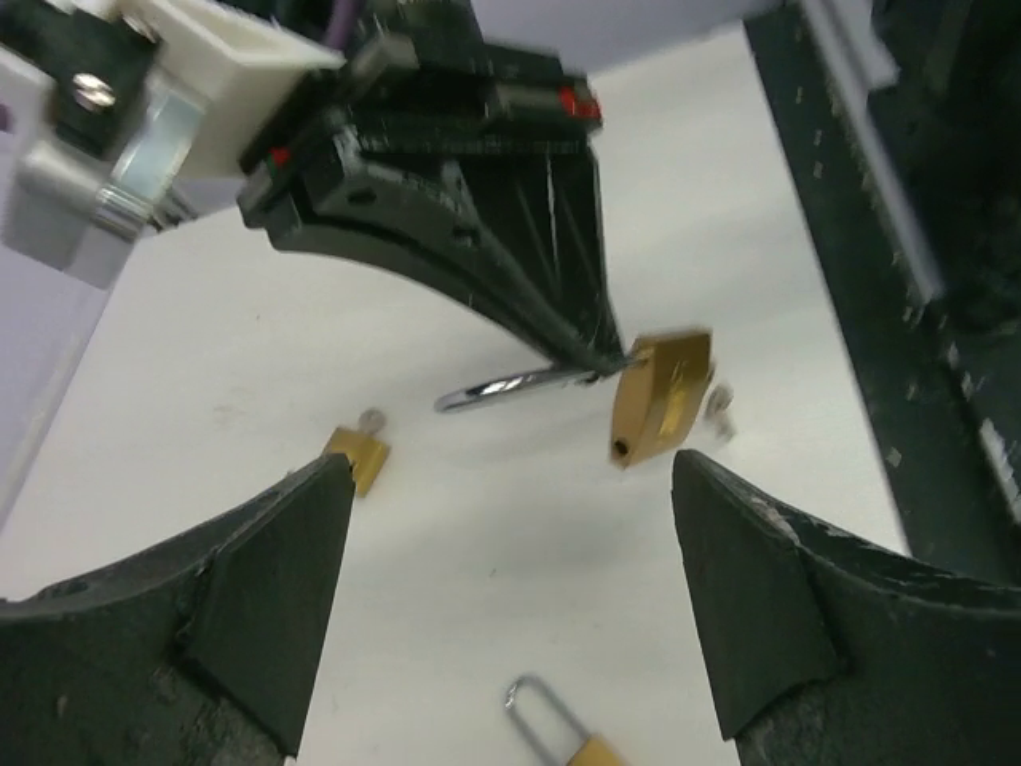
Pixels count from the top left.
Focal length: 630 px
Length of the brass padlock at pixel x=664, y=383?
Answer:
around 59 millimetres
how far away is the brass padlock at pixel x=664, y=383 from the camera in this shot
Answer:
around 251 millimetres
